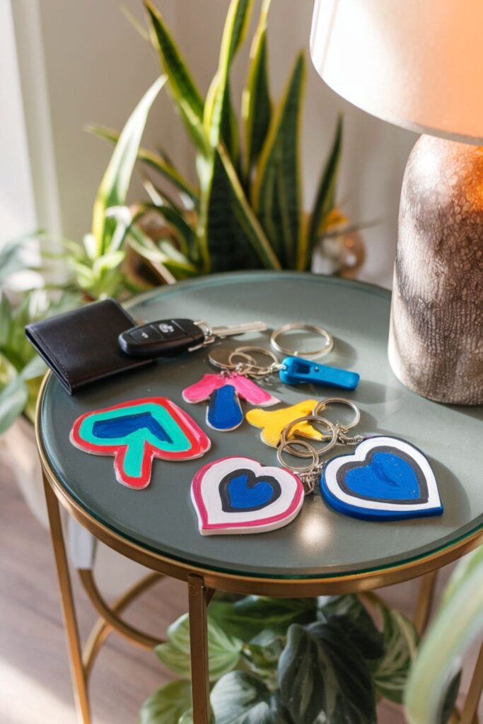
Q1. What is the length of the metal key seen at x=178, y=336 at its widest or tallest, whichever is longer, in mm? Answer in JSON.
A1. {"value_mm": 99}

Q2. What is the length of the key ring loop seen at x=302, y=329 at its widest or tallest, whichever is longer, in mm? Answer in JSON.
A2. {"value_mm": 44}

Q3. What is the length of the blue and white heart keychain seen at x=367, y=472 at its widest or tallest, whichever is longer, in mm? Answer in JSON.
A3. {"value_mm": 105}

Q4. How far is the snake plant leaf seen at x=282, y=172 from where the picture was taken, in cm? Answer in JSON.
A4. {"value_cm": 108.3}

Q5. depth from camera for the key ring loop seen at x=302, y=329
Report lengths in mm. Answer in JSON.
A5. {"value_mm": 904}

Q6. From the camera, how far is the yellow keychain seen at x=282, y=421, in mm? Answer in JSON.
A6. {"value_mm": 813}

